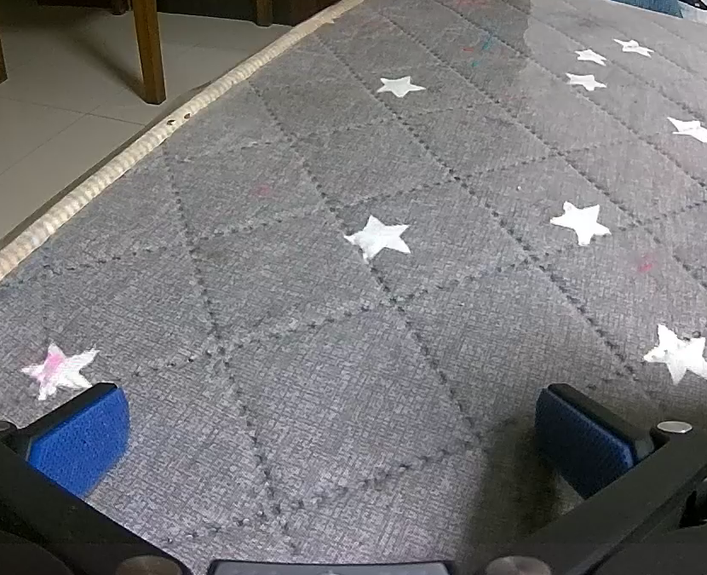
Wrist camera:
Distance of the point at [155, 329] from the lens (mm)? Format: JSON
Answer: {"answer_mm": 196}
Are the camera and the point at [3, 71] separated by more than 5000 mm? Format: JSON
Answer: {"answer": false}
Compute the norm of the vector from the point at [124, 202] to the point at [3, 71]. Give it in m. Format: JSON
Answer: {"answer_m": 2.218}
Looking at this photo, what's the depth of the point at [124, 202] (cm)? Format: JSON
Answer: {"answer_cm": 24.7}
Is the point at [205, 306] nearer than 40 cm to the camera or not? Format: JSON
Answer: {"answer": true}
